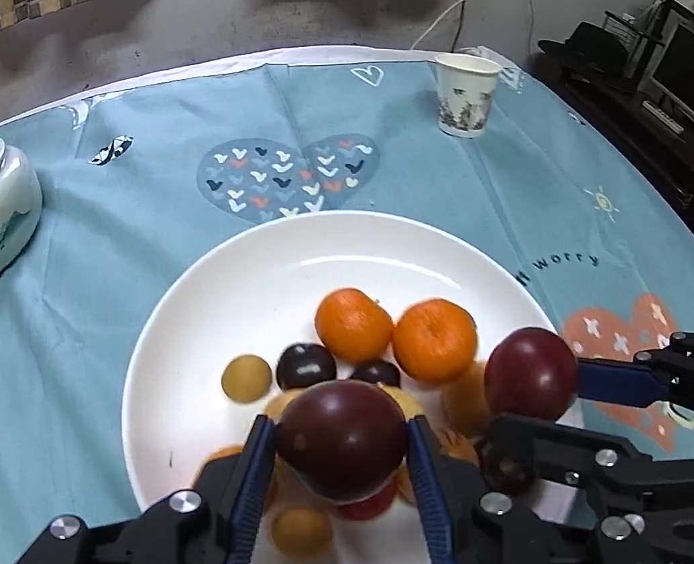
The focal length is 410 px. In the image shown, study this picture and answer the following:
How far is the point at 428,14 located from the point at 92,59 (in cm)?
85.9

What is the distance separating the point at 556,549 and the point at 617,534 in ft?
0.04

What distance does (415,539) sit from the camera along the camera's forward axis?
0.591 feet

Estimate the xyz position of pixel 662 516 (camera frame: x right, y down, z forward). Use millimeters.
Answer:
(81, 56, 68)

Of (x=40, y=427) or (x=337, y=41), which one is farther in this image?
(x=337, y=41)

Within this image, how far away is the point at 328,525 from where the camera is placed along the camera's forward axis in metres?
0.17

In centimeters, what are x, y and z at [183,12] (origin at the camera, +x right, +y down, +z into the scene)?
(-36.4, -62.7, 74.2)

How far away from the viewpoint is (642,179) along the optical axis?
1.391 feet

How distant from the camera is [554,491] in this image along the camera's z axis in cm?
18.1

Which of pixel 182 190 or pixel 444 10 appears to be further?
pixel 444 10

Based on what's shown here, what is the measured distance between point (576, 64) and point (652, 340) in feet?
3.37

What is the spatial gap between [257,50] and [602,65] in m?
0.95

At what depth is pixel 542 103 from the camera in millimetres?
497

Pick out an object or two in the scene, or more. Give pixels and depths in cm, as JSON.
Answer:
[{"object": "white plate", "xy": [178, 363], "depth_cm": 21.3}]

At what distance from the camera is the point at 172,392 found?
204 mm

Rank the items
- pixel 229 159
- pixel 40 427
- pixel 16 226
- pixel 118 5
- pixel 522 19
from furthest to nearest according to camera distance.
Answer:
pixel 522 19, pixel 118 5, pixel 229 159, pixel 16 226, pixel 40 427

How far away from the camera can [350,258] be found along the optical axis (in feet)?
0.90

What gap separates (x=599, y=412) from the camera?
23.7 cm
